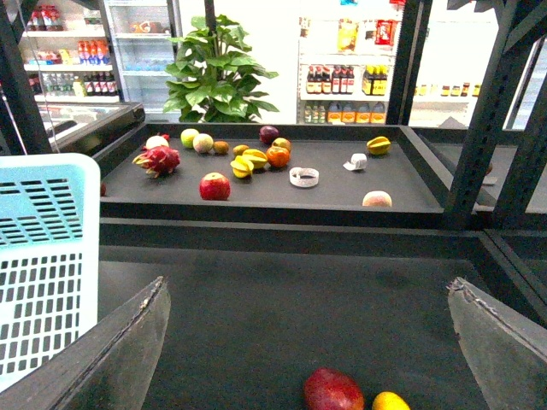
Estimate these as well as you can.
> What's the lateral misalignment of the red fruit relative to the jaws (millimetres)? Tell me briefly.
Looks like 74 mm right.
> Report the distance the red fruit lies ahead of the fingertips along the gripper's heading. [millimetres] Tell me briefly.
Still 208 mm.
